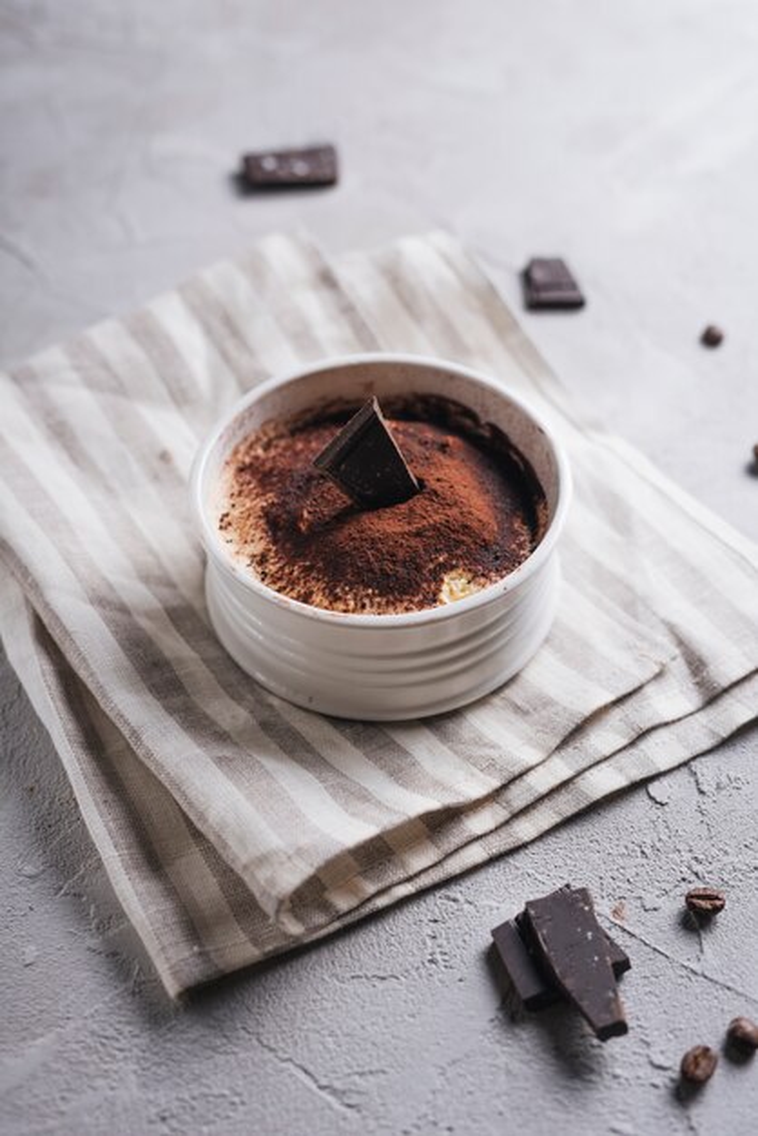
**Question:** Tell me the actual length of the chocolate mousse dessert at (367, 534). Use cm. Answer in JSON.
**Answer:** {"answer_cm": 8.9}

**Question:** Determine the length of the chocolate bar piece at (577, 957). Use cm. Answer in JSON.
**Answer:** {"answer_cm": 3.8}

**Question:** How broad is the white ceramic bowl at (381, 641) in cm? Answer in JSON.
**Answer:** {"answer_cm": 9.8}

**Question:** Judging by the image, how wide do you think the bowl rim at (376, 617) is in cm? Answer in JSON.
**Answer:** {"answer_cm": 9.9}

**Question:** How wide is the chocolate square garnish at (369, 461), so I know how far to open the claw in cm? Answer in JSON.
**Answer:** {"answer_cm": 2.5}

